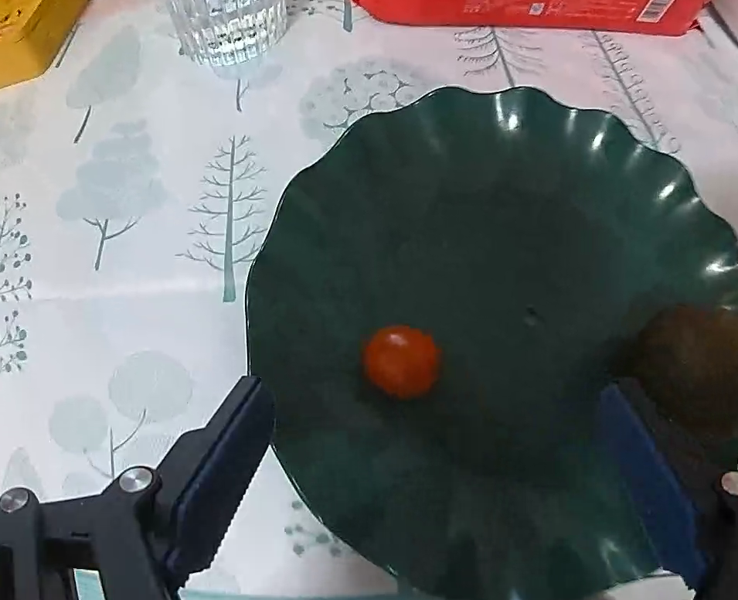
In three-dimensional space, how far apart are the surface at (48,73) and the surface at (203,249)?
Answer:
Roughly 23.3 centimeters
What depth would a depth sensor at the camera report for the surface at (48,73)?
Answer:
Roughly 27.8 centimeters
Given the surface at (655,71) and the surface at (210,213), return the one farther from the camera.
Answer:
The surface at (655,71)
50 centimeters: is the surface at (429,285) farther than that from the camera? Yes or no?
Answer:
No
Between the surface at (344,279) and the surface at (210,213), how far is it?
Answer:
Roughly 8.3 centimeters
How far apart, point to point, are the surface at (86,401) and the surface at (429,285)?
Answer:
Roughly 17.4 centimeters
